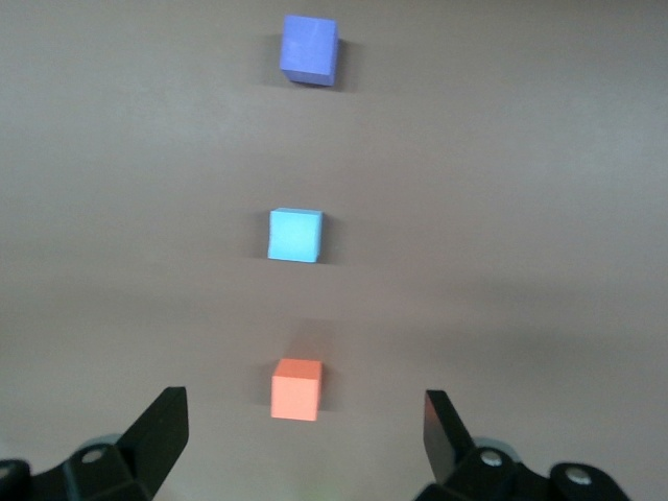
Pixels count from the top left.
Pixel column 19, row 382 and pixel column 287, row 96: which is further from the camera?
pixel column 19, row 382
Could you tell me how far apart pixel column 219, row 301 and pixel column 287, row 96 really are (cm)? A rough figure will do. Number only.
31
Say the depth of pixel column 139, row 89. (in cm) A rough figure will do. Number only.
55
